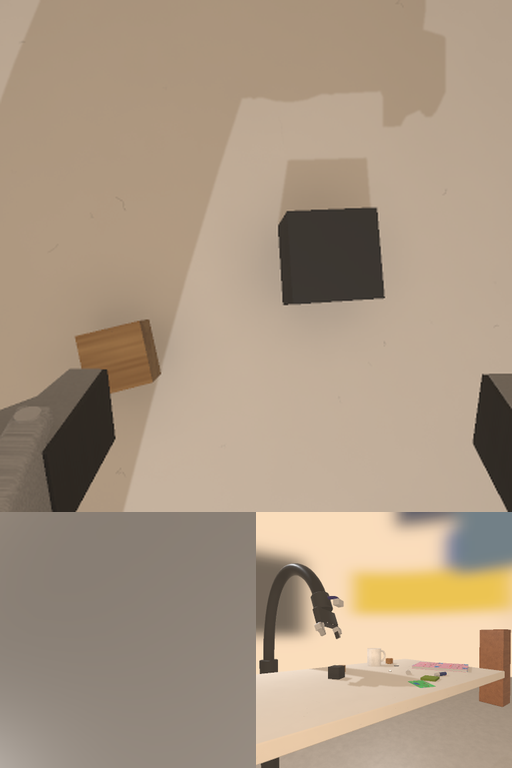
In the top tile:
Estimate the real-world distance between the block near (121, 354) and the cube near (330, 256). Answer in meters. 0.105
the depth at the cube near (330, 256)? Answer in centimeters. 22.7
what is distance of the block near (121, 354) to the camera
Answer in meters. 0.232
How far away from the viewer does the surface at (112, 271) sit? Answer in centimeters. 26.4
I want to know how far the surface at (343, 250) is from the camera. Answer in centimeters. 22.8
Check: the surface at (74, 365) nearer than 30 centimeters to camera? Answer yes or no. yes
